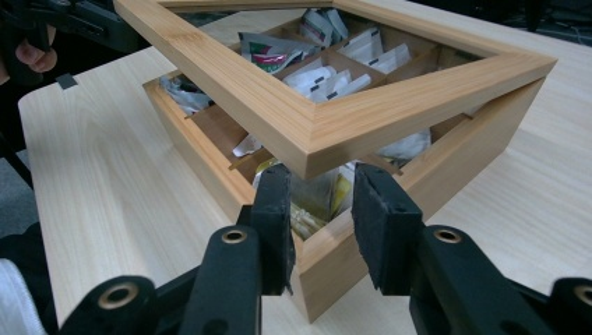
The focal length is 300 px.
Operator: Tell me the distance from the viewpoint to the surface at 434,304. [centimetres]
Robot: Roughly 6.6 cm
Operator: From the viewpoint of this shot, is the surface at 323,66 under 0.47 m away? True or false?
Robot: True
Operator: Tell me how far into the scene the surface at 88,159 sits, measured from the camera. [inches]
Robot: Roughly 12.6 in
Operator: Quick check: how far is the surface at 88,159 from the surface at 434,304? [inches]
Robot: Roughly 14.2 in
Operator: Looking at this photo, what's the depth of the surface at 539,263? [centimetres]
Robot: Roughly 20.1 cm
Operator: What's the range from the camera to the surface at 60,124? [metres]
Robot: Roughly 0.373 m
